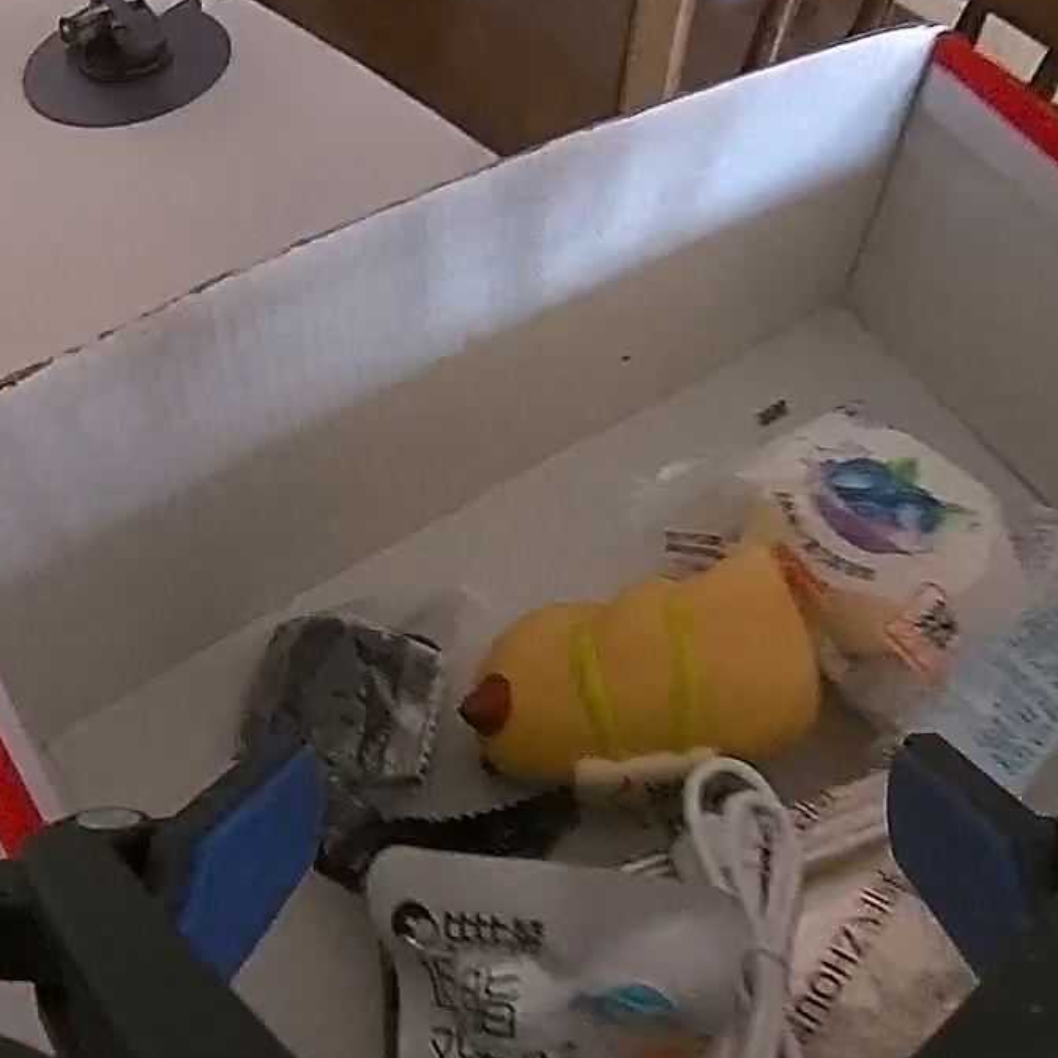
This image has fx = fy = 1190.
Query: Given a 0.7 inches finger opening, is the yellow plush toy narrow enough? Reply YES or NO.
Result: NO
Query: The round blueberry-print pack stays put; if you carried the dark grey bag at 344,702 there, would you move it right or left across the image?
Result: right
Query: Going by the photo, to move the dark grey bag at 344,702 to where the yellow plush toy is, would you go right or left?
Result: right
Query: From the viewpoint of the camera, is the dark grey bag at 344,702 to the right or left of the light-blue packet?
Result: left
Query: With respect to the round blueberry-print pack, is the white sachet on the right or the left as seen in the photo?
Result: left
